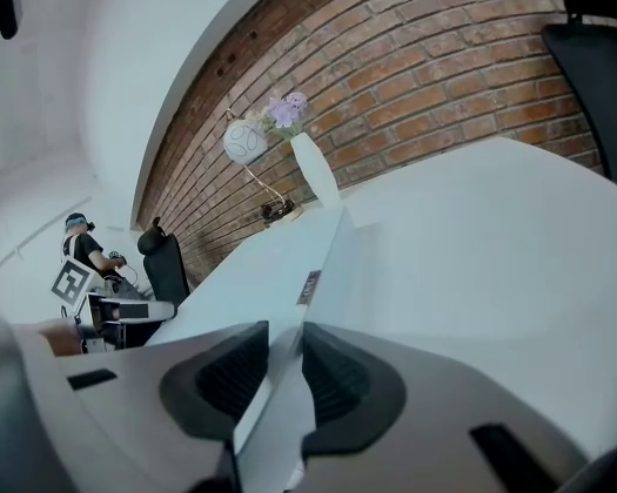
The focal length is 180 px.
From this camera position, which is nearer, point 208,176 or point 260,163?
point 260,163

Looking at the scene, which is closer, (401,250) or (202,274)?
(401,250)

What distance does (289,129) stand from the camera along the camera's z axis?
1.284 feet

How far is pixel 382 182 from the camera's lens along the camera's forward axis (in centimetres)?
46.7

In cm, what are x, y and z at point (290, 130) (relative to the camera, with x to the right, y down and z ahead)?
(-3.9, -29.5, 39.7)

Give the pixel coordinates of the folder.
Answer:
[283,278]

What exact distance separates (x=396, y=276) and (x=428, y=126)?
47.1cm

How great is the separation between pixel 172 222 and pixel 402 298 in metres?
1.681

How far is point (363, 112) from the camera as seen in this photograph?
0.429m

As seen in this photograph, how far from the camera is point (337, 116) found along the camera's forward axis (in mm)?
460

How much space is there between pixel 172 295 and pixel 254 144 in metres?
0.975

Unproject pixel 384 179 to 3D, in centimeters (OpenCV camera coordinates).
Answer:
(22.4, -19.1, 47.8)

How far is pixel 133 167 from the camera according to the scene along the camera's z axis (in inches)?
30.50

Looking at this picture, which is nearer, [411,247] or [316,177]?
[411,247]

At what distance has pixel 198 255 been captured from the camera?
138.8 centimetres

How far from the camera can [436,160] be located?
0.406m

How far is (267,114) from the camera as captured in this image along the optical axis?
36.1 cm

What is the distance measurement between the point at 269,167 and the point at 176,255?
0.698 metres
